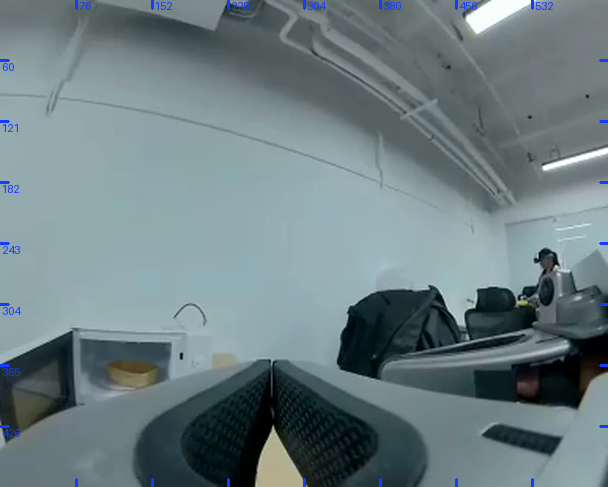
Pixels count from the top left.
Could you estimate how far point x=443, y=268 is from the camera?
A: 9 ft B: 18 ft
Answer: A
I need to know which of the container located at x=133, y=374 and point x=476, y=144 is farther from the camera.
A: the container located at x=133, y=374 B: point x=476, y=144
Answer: B
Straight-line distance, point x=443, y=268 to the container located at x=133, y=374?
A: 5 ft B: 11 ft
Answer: B
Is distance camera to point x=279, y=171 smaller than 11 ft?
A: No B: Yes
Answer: B
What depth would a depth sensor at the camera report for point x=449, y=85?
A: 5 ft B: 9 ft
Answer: B
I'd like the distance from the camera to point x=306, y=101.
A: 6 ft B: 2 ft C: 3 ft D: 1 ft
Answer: A
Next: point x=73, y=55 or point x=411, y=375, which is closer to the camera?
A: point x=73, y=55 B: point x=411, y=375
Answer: B
